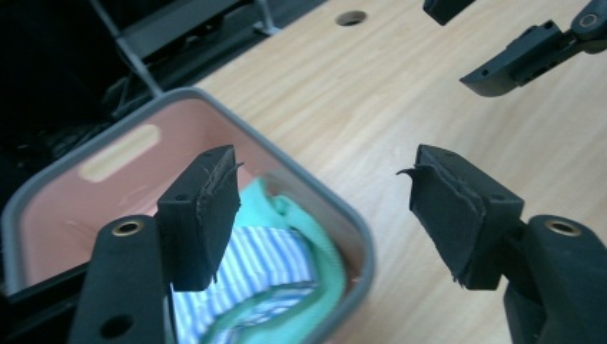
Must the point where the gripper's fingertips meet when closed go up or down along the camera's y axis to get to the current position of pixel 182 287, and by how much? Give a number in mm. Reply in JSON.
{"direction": "down", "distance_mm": 23}

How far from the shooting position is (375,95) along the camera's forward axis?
0.373 metres

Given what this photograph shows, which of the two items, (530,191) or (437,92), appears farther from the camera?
(437,92)

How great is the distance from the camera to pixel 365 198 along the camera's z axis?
0.290 metres

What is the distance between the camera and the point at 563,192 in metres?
0.251

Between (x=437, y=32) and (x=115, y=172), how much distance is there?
43.5 cm

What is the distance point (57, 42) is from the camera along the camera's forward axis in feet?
4.992

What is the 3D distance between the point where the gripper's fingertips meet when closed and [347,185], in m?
0.192

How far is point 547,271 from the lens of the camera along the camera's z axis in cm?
5.6

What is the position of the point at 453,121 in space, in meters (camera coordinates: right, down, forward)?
(0.156, -0.053, 0.323)

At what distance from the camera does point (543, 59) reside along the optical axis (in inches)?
5.50

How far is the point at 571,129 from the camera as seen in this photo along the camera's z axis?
0.284 meters

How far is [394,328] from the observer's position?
21.9 centimetres

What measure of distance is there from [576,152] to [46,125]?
2.050 metres

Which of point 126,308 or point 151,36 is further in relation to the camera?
point 151,36

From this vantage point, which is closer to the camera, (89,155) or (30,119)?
(89,155)

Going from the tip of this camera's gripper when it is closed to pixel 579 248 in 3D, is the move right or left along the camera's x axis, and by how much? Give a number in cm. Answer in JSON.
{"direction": "right", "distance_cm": 4.3}

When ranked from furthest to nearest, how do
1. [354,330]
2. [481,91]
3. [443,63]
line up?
[443,63], [354,330], [481,91]

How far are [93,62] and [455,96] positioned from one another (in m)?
1.976

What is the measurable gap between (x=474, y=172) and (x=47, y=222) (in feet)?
1.127

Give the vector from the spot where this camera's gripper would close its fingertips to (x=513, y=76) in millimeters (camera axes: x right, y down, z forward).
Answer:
(91, -53, 34)

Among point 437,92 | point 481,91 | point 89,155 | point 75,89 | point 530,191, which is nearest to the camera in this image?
point 481,91

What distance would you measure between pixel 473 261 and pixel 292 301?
6.99 inches

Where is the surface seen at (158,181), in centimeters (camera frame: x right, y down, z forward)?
(-16.2, 1.0, 34.4)

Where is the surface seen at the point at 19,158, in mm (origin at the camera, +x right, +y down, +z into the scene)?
(-1204, -59, 1306)

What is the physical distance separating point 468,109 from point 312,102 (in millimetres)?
177

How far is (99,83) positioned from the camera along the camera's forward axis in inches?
68.87
